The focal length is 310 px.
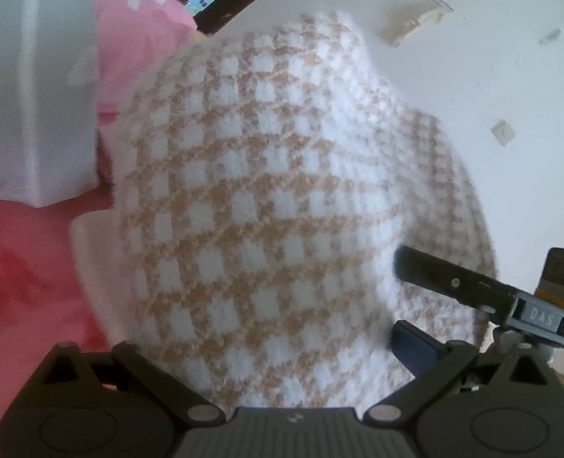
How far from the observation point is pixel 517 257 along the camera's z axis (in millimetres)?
925

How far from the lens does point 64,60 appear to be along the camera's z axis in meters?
0.186

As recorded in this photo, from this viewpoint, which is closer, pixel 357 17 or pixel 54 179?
pixel 54 179

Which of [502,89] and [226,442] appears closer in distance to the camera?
[226,442]

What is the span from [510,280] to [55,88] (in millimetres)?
1339

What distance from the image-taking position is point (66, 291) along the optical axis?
0.866 feet

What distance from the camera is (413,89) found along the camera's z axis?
1.098 m

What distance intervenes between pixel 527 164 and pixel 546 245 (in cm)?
32.8

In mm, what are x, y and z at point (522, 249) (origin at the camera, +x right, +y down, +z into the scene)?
(922, 60, 917)

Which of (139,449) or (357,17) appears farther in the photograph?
(357,17)

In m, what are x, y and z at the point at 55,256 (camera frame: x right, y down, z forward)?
(-0.254, 0.025, 0.276)

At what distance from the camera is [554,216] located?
0.864 meters

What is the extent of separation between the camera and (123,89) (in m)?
0.287

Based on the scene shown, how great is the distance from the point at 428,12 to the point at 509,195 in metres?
0.886

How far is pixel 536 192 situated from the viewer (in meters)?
0.897

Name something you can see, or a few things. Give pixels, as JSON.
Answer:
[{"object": "fuzzy tan-and-white checked sweater", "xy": [275, 200]}, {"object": "red bedspread", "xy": [16, 258]}]

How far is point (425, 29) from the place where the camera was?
1.064 meters

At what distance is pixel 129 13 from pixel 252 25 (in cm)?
151.1
